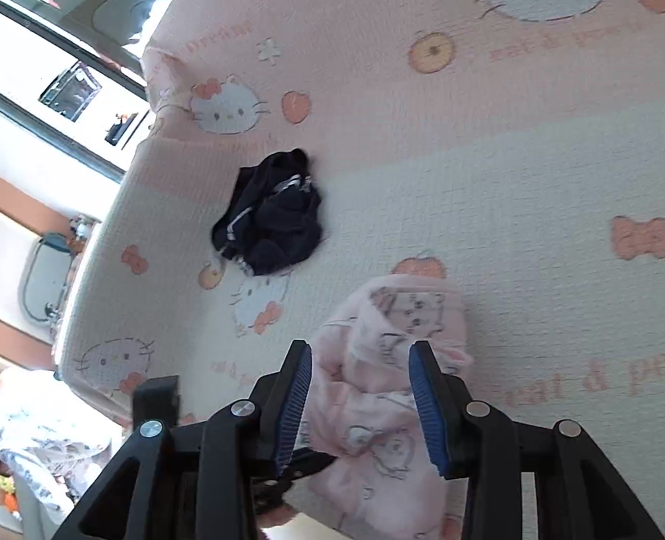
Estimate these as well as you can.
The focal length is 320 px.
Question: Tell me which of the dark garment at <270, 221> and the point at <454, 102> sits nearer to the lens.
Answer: The point at <454, 102>

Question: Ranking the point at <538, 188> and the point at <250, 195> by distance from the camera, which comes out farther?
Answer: The point at <250, 195>

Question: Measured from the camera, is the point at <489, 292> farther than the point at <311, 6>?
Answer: No

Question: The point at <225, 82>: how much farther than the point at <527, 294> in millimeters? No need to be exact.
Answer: 362 mm

